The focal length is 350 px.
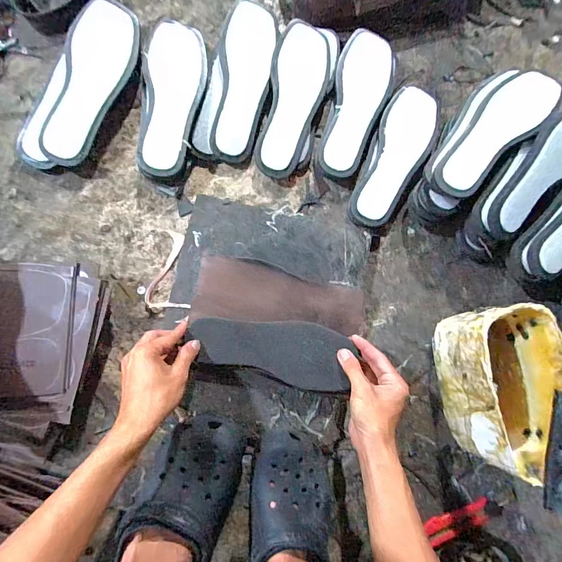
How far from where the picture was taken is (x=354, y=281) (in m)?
0.53

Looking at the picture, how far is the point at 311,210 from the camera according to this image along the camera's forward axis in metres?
0.55

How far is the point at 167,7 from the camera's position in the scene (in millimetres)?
549

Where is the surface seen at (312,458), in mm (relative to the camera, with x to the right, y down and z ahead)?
(42, 240, 471)

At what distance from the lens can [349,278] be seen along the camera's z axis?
52.4cm

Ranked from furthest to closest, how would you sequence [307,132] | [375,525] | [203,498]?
[307,132] > [203,498] > [375,525]

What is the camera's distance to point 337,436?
0.50 meters

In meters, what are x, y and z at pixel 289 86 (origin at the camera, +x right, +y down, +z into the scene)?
(0.013, -0.295, 0.530)

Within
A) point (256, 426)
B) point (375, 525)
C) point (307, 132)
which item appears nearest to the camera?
point (375, 525)

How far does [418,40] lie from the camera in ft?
2.00

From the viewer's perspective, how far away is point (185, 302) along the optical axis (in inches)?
19.36

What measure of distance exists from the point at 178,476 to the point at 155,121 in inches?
18.62

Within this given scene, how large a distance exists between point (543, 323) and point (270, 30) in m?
0.57

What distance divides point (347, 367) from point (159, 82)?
1.582ft

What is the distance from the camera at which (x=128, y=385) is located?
381mm

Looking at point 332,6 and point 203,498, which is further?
point 332,6

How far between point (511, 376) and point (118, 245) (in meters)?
0.60

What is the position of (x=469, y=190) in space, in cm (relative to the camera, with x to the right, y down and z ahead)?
(25.5, -12.2, 47.0)

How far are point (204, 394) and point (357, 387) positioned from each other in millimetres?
209

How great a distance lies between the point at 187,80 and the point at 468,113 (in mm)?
415

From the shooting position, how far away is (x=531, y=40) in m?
0.65

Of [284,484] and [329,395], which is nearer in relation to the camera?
[284,484]
